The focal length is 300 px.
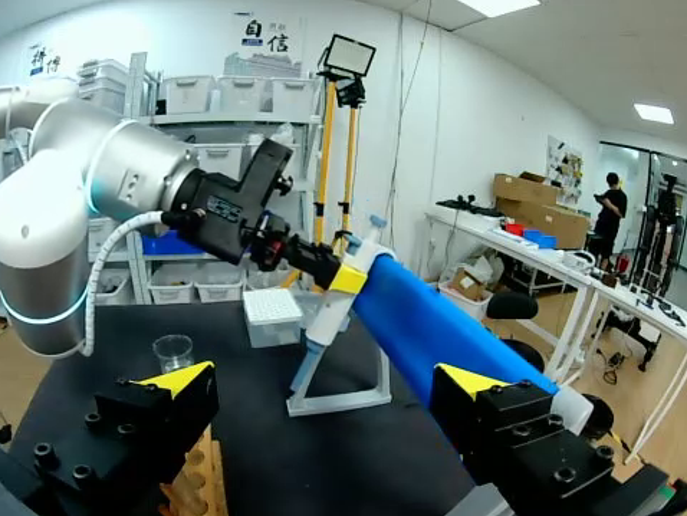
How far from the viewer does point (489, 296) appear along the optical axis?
2.179 m

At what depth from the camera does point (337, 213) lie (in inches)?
97.58

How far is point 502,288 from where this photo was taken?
2924 mm

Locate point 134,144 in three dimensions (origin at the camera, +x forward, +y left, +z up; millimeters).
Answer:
(202, 178, 99)

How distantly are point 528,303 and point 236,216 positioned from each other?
1.506 metres

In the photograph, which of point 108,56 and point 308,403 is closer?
point 308,403

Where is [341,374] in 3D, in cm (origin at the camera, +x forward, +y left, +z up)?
(51.5, 0.2, -20.8)

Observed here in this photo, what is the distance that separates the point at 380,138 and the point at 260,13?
148.1 centimetres

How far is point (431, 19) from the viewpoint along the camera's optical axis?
2136 mm

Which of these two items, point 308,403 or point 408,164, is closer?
point 308,403

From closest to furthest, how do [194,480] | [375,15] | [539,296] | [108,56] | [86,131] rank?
[86,131] < [194,480] < [108,56] < [375,15] < [539,296]

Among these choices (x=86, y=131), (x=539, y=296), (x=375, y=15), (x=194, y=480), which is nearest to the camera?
(x=86, y=131)

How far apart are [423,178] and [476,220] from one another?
2.786 ft

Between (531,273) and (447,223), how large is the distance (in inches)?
51.05

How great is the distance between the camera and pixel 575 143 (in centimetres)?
348.4

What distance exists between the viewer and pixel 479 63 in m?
2.537

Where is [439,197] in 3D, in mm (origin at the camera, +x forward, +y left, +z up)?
(2842, -942, 592)

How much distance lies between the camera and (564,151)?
3.350m

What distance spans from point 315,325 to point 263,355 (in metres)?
0.284

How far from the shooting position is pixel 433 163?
2.702 m

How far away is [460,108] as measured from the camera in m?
2.624

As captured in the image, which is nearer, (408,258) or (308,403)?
(308,403)

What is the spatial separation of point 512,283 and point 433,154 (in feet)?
5.256
